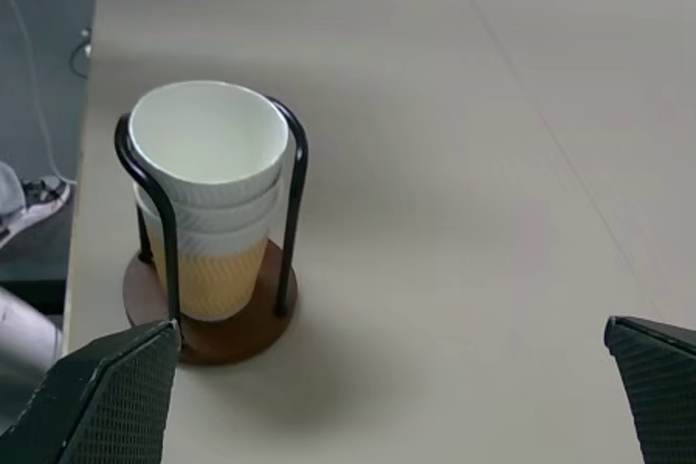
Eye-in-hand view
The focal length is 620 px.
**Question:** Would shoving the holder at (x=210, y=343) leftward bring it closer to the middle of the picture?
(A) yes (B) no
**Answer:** B

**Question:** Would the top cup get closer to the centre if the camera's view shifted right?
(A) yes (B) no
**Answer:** B

